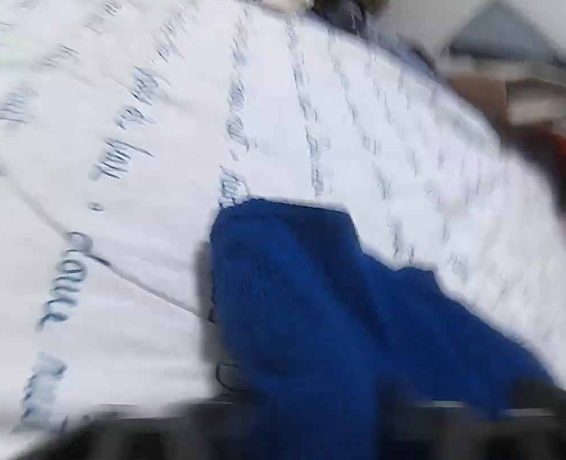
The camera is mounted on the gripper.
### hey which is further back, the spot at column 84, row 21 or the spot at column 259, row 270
spot at column 84, row 21

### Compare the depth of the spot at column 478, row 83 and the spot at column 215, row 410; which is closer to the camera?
spot at column 215, row 410

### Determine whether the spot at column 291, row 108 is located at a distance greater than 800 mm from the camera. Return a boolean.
false

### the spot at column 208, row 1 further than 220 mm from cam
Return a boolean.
true

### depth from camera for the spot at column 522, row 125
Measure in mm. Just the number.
1373

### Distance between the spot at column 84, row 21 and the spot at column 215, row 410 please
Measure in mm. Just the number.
307

